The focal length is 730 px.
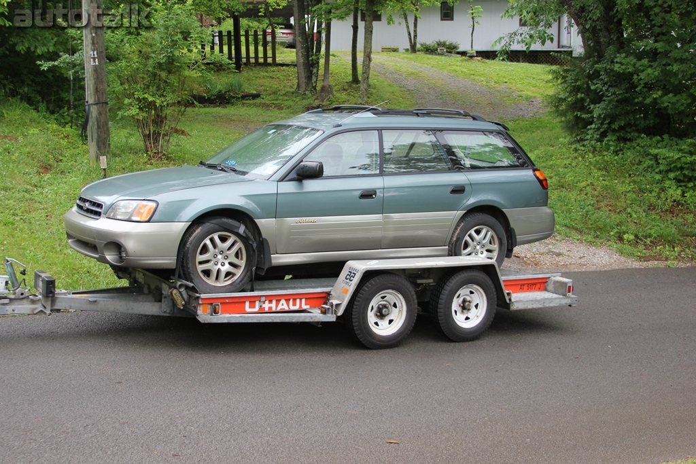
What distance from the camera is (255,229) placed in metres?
6.65

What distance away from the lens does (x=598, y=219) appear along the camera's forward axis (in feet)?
41.1

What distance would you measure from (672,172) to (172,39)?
932cm

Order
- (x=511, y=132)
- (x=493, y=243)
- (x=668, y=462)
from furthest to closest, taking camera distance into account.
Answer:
1. (x=511, y=132)
2. (x=493, y=243)
3. (x=668, y=462)

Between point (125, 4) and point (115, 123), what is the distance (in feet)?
9.04

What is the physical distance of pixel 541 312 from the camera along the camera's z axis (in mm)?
8555

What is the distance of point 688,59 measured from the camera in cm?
1317

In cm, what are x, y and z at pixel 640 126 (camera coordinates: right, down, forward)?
(598, -217, 1499)

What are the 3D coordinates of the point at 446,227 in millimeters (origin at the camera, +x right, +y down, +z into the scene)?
(995, -41, 7438)

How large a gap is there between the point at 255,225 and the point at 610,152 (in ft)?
34.3

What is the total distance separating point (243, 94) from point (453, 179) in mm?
16806

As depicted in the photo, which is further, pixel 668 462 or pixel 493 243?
pixel 493 243

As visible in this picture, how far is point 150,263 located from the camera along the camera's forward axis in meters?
6.12

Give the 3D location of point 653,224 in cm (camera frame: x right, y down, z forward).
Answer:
(522, -13, 1255)

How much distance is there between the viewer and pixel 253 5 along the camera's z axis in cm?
3344

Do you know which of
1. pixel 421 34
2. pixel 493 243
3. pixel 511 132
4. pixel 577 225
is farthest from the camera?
pixel 421 34

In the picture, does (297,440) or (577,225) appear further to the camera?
(577,225)

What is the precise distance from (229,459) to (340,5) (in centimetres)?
1775

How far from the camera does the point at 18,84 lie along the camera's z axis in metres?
14.7

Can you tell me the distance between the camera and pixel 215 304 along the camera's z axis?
6098 millimetres

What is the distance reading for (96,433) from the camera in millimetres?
4777

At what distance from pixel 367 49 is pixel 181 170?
12826 millimetres
